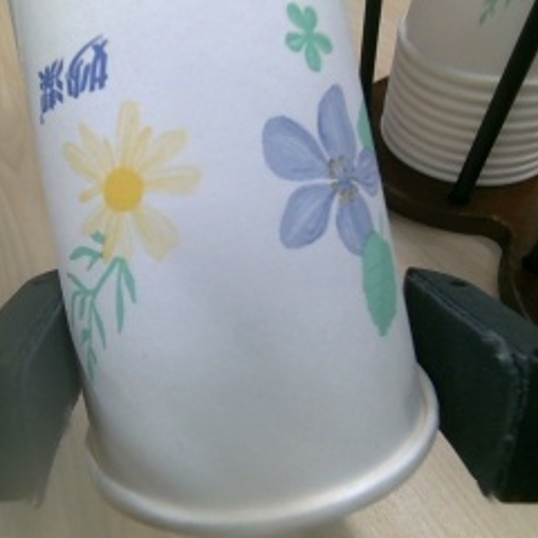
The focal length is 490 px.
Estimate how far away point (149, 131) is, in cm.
5.3
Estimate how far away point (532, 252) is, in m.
0.165
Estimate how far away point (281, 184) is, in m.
0.053
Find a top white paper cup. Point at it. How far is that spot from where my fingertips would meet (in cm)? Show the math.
Where the fingertips would meet: at (239, 297), depth ~ 11.2 cm
Top white paper cup: at (263, 404), depth ~ 5.3 cm
Forward = object depth - fingertip depth = 5.3 - 11.2 = -5.9 cm
Right of the fingertips ~ -0.2 cm
Down from the fingertips ~ 0.8 cm
Total distance = sqrt(forward**2 + right**2 + down**2) = sqrt((-5.9)**2 + (-0.2)**2 + 0.8**2) = 6.0 cm
